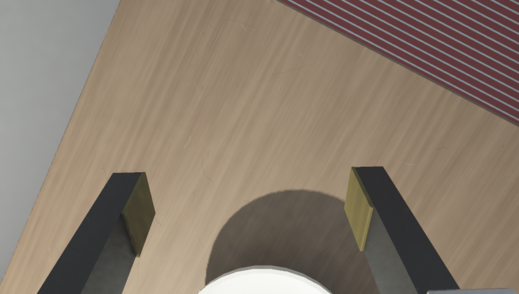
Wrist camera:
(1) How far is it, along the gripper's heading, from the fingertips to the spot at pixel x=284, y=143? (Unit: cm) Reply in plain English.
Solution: Along where the gripper points, the separation between its tips and the spot at pixel x=284, y=143 is 8.6 centimeters.
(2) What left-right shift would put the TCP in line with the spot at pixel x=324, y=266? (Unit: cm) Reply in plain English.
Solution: The lateral offset of the spot at pixel x=324, y=266 from the gripper fingertips is 5.4 centimeters to the right.
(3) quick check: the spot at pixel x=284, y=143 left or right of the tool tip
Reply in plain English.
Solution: Relative to my fingers, the spot at pixel x=284, y=143 is on my right.
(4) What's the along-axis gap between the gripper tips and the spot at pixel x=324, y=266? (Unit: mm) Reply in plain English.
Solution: Along where the gripper points, the separation between its tips and the spot at pixel x=324, y=266 is 45 millimeters.
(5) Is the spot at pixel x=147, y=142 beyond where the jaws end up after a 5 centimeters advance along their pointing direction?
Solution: yes
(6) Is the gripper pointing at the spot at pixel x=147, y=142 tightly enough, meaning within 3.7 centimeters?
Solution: no
